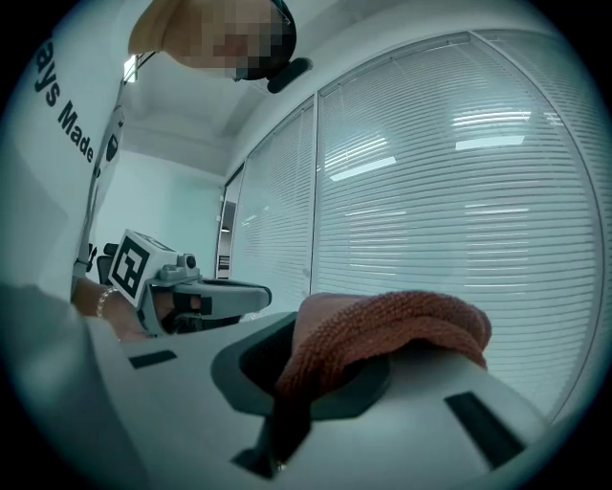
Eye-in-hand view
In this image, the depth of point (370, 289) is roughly 47.4 cm.
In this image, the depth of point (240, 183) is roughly 150.8 cm.
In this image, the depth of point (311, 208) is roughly 70.0 cm.
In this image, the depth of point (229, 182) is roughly 203.6 cm.
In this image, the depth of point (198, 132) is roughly 175.5 cm.
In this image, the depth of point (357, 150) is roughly 56.0 cm.
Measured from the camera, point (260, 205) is 109.7 cm away.
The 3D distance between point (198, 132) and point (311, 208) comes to 272.5 cm.
